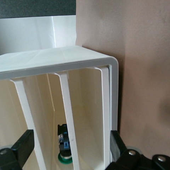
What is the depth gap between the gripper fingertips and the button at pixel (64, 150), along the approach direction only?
10.4 centimetres
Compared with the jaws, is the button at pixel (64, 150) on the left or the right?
left
